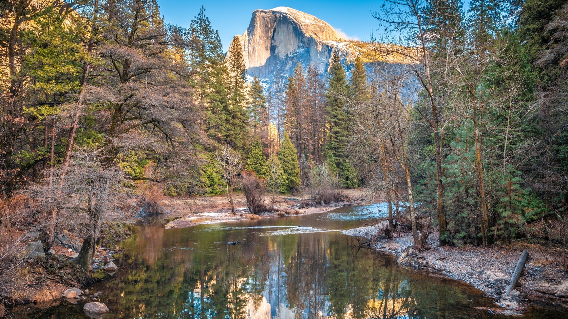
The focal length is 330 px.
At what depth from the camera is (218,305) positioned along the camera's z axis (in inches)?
380

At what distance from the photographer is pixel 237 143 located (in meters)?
41.0

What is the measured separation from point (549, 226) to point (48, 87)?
60.6 ft

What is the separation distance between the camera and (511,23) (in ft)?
58.8

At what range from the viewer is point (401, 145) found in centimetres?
1572

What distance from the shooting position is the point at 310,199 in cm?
3541

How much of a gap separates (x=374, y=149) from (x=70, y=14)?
49.1ft

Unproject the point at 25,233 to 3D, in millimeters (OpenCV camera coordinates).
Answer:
(-7435, 2127, 9434)

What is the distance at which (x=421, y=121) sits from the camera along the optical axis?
57.1 ft

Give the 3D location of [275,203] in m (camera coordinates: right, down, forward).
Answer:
(-0.83, 4.51, 34.11)

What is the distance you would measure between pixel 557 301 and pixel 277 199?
2892cm

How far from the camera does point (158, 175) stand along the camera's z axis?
43.2 ft

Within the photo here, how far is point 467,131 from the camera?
41.4ft

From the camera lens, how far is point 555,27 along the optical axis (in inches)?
494

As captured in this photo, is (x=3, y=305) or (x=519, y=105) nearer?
(x=3, y=305)

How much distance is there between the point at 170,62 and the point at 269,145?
33184 millimetres

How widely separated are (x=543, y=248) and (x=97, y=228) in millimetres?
13971

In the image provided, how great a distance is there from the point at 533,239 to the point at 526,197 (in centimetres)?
138

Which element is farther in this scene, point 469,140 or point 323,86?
point 323,86

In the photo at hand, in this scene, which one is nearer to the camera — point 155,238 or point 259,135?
point 155,238

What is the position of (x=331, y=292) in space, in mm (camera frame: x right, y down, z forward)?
(1499, 4244, 10596)

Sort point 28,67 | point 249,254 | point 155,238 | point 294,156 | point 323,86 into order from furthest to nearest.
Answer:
point 323,86 → point 294,156 → point 155,238 → point 249,254 → point 28,67

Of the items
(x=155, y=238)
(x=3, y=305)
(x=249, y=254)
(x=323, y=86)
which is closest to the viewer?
(x=3, y=305)
